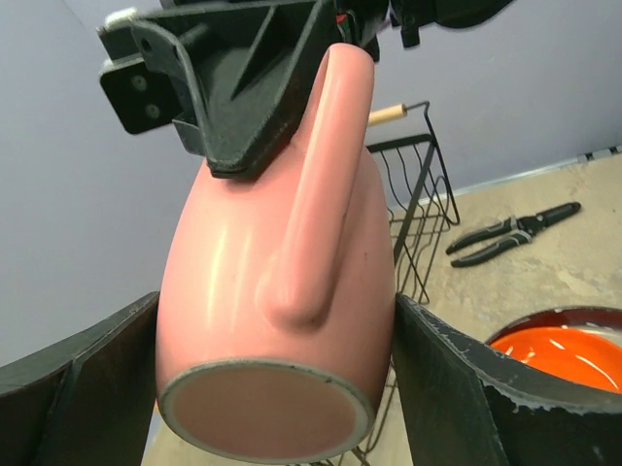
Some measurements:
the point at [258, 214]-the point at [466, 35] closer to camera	the point at [258, 214]
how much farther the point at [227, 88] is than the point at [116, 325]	3.6 centimetres
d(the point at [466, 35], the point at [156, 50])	52.8 centimetres
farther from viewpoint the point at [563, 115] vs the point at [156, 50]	the point at [563, 115]
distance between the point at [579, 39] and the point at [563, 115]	10.8 centimetres
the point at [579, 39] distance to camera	55.8 centimetres
